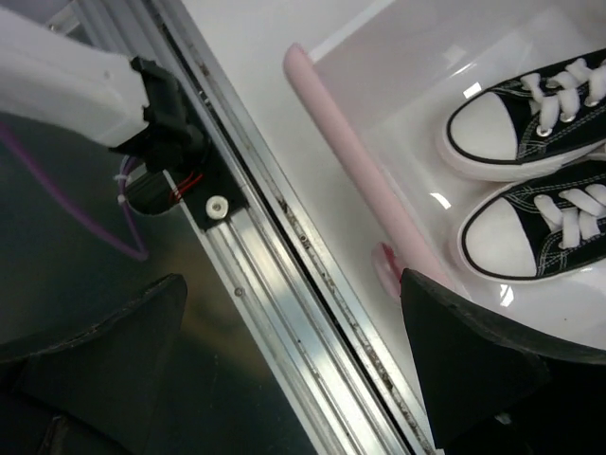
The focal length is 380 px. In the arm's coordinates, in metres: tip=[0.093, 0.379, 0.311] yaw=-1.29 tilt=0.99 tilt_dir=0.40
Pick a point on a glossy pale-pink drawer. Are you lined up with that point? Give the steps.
Glossy pale-pink drawer: at (349, 150)
Going straight down, the gripper lands at: (347, 272)
Offset right in the picture ≈ 0.022 m
Offset up in the picture ≈ 0.065 m
Picture right, in the arm's axes = (cos(yaw), sin(yaw)) = (cos(-1.29), sin(-1.29)) = (0.277, -0.961)
Picture up, in the arm's axes = (-sin(yaw), cos(yaw)) = (0.961, 0.277)
Move = offset right × picture right + offset up × picture up = 0.022 × (0.277, -0.961) + 0.065 × (0.961, 0.277) = (0.069, -0.003) m
New position = tip + move = (0.093, 0.379) + (0.069, -0.003) = (0.162, 0.376) m
Length of the move = √(0.069² + (-0.003)²) = 0.069 m
Lined up (within 0.02 m)? 0.069 ≥ 0.02, so no
